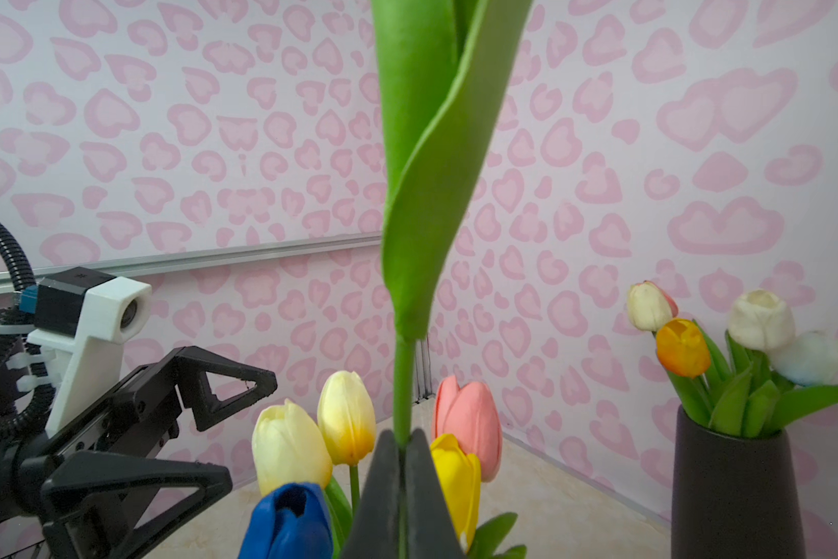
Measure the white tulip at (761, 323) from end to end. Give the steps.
Real size: about 4.2 cm
Edges: (761, 289), (761, 350)
Apparent size = 350 - 289 = 61 px
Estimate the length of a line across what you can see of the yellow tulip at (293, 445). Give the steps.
Real size: about 3.1 cm
Edges: (253, 454), (323, 440)
Apparent size = sqrt((323 - 253)^2 + (454 - 440)^2) = 71 px
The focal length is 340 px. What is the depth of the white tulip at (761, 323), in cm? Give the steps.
Depth = focal length * real size / apparent size = 340 * 4.2 / 61 = 23.4 cm
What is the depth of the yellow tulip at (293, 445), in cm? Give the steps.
Depth = focal length * real size / apparent size = 340 * 3.1 / 71 = 14.8 cm
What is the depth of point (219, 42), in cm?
67.0
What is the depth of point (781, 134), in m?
0.361
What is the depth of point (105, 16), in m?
0.578
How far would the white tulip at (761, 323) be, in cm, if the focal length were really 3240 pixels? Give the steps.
Depth = focal length * real size / apparent size = 3240 * 4.2 / 61 = 223.1 cm
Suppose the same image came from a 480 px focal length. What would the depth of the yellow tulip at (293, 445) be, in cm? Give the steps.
Depth = focal length * real size / apparent size = 480 * 3.1 / 71 = 21.0 cm
